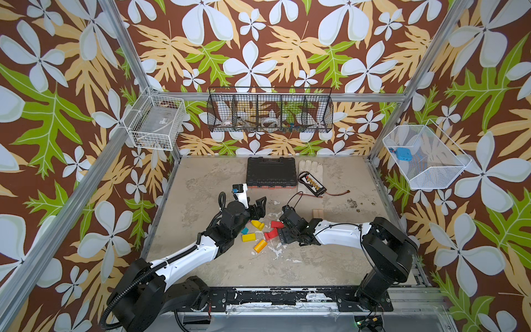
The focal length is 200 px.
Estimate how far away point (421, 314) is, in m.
0.729
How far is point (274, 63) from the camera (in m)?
0.848
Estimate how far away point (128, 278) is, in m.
0.429
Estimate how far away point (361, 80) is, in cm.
90.5
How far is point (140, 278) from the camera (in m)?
0.409
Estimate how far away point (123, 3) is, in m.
0.700
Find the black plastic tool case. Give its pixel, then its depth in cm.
(281, 172), 109.7 cm
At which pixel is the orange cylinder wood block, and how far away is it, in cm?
(259, 247), 87.5 cm
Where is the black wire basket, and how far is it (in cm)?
(240, 109), 99.2 cm
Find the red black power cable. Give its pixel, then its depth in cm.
(348, 191), 107.1 cm
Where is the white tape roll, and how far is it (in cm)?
(266, 121), 100.3 cm
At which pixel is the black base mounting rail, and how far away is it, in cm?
(218, 299), 75.5 cm
